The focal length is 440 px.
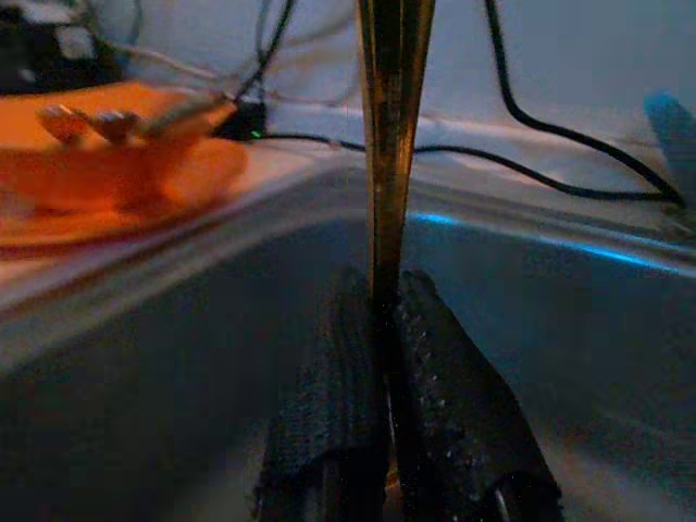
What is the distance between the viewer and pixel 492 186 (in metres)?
0.34

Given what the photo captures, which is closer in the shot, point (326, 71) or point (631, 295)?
point (631, 295)

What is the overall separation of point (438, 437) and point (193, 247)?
23.0cm

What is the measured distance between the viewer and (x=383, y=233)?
81 mm

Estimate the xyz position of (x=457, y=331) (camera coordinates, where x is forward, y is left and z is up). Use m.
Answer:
(0.075, -0.019, -0.013)

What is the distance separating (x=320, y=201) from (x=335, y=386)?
0.876ft

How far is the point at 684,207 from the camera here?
0.27m

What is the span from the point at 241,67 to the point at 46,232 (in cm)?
28.4

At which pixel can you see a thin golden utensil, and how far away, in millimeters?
[395,132], 74 millimeters

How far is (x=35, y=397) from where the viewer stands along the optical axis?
0.18 metres

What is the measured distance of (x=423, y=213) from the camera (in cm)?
30.6

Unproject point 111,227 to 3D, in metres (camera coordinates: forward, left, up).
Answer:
(0.263, 0.143, 0.017)

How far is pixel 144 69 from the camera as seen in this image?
1.840 ft

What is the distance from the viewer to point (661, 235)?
261 millimetres

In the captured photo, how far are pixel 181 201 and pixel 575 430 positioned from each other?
1.042 ft

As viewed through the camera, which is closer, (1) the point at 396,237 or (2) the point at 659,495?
(1) the point at 396,237

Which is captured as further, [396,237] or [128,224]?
[128,224]

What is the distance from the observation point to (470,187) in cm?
33.6
